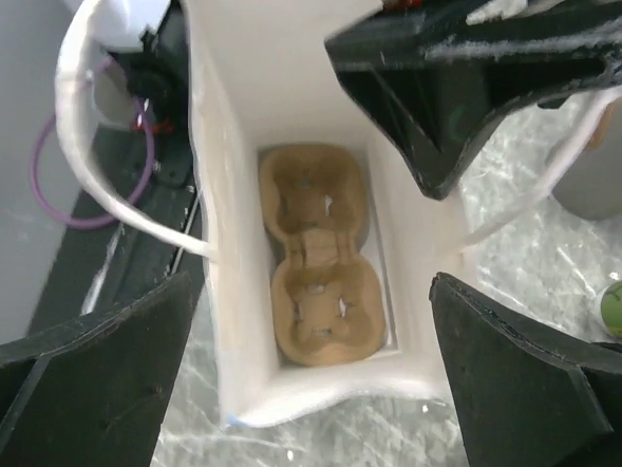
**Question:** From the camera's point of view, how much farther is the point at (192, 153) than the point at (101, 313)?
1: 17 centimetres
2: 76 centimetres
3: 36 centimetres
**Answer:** 3

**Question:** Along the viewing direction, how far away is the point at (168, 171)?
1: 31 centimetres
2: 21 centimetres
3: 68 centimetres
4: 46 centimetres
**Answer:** 4

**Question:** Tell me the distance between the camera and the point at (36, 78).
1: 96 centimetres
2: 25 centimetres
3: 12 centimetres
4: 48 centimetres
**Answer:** 4

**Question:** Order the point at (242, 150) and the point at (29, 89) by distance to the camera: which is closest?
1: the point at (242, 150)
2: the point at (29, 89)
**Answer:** 1

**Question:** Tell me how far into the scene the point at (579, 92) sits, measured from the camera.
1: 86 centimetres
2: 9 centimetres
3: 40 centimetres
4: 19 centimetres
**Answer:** 2

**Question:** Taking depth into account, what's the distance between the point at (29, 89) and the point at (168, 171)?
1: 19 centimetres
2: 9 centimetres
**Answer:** 1

